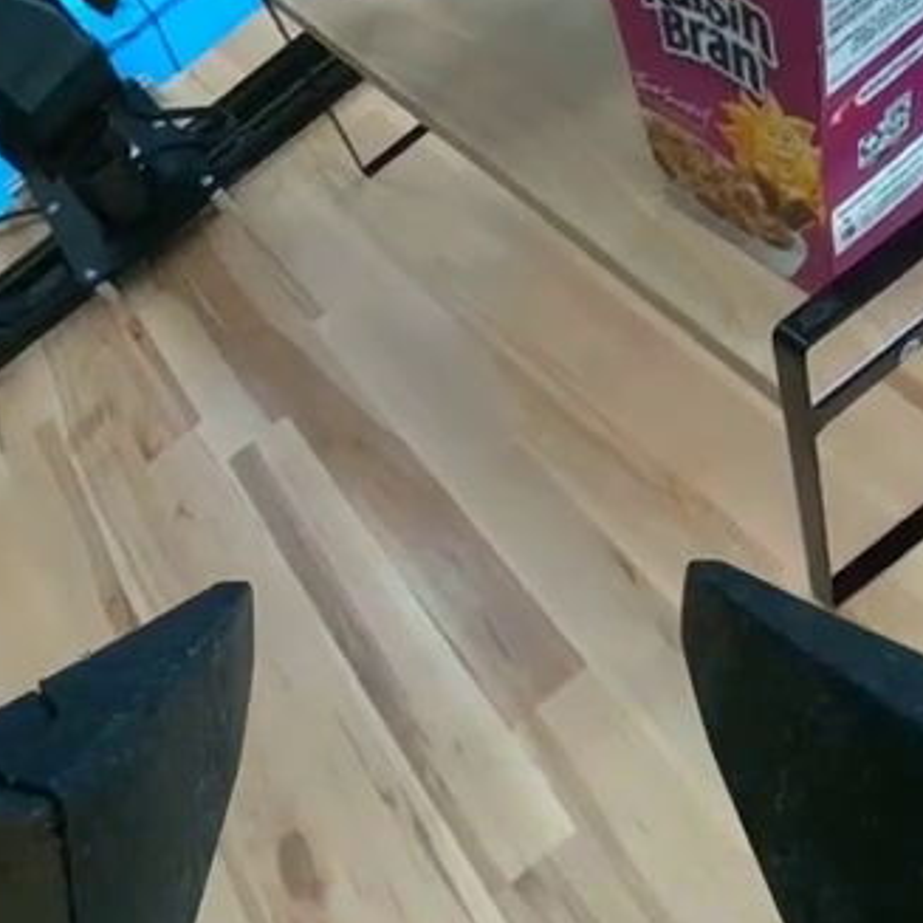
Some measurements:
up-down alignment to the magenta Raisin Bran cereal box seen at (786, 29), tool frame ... up 71 millimetres
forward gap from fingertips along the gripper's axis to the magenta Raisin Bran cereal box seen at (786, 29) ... 118 millimetres
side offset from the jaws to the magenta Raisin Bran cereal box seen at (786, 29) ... right 77 millimetres
